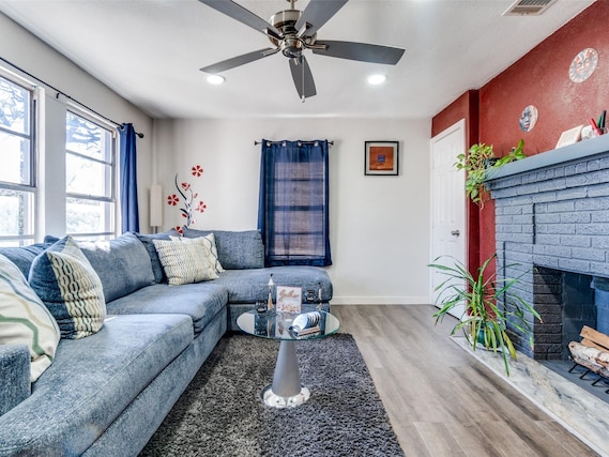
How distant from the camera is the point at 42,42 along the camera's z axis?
7.50ft

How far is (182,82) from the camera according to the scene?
296 cm

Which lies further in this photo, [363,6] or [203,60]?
[203,60]

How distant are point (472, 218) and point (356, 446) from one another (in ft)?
8.12

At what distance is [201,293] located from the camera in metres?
2.38

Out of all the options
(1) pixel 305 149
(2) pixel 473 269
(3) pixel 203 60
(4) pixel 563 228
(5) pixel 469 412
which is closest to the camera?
(5) pixel 469 412

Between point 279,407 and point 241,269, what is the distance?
6.37 feet

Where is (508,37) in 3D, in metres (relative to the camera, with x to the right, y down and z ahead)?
(1.43, -1.34, 2.25)

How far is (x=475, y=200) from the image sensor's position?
289 centimetres

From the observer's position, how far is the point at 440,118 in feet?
12.3

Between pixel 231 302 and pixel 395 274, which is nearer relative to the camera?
pixel 231 302

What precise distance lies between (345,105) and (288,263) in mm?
1949

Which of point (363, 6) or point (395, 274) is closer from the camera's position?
point (363, 6)

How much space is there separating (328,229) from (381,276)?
35.9 inches

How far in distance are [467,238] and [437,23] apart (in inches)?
77.3

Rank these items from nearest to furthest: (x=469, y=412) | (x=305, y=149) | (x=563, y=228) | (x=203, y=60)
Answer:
1. (x=469, y=412)
2. (x=563, y=228)
3. (x=203, y=60)
4. (x=305, y=149)

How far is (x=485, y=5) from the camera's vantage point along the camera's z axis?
1.90 metres

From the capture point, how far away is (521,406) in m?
1.78

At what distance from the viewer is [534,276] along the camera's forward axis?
7.59 ft

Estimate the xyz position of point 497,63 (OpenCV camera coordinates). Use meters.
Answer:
(1.58, -1.35, 2.63)

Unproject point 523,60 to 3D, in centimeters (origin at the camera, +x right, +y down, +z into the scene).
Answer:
(172, -132, 252)

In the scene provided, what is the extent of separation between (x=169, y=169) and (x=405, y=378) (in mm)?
3521

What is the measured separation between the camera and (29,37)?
7.18ft
